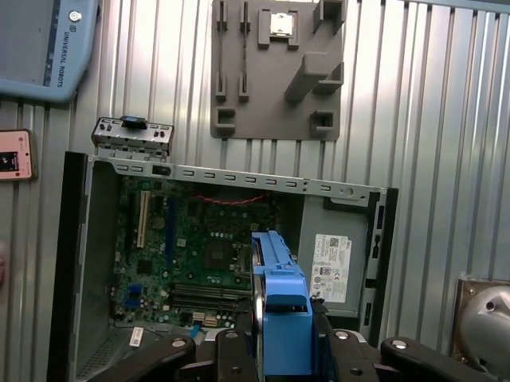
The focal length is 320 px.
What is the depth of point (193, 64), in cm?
49.4
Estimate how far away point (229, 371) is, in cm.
9.0
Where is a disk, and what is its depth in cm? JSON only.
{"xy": [280, 295], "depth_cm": 13.1}
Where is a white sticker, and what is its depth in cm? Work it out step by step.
Pixel: (331, 267)
Opposite edges: (327, 302), (333, 235)
Size in pixels = sqrt((333 - 327)^2 + (302 - 235)^2) = 67 px
Real size: about 7.7 cm
Distance from the camera = focal length * real size / size in pixels = 320 * 7.7 / 67 = 36.8 cm
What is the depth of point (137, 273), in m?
0.483
